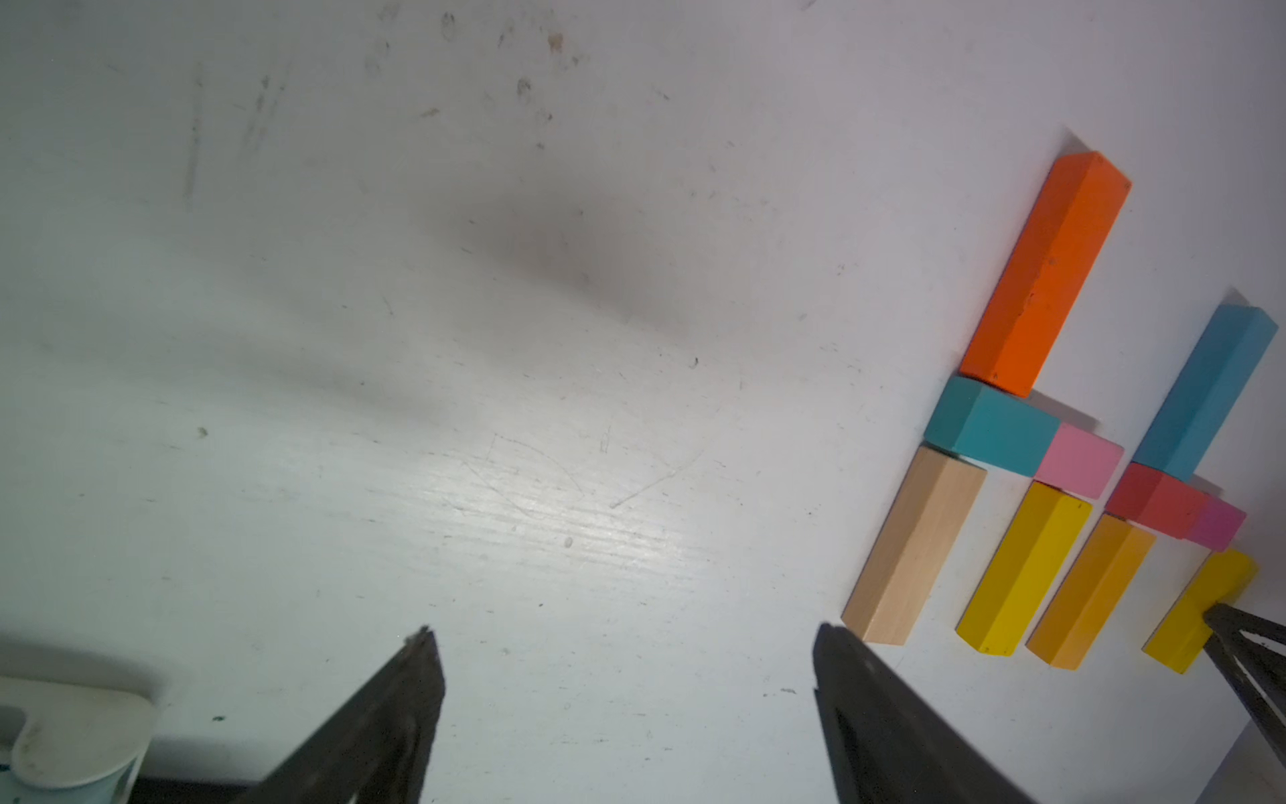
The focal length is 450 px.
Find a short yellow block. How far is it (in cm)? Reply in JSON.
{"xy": [1051, 517], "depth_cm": 22.5}
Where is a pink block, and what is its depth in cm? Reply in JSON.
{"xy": [1082, 459], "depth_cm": 21.7}
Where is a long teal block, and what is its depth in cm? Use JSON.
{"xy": [984, 425], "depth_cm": 19.0}
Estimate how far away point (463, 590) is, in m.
0.158
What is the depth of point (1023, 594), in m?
0.237
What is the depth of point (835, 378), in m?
0.177
